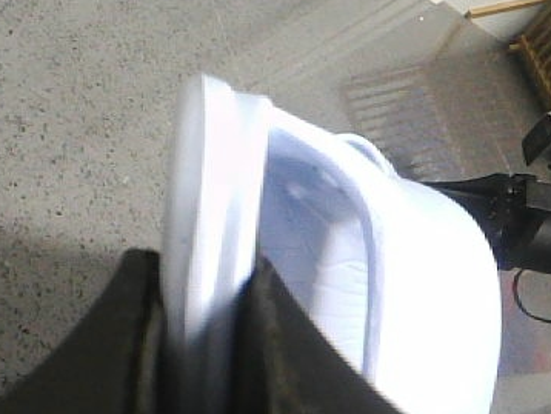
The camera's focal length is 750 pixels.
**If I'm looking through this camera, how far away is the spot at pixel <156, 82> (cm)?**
Approximately 43.3 centimetres

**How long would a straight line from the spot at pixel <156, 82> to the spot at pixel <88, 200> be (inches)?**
Approximately 4.5 inches

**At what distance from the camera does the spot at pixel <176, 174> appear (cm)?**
Approximately 11.9 centimetres

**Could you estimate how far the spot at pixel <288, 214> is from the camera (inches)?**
Approximately 7.3 inches

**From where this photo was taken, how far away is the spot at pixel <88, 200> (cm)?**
Approximately 34.4 centimetres

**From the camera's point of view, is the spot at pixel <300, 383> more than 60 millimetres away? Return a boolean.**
True

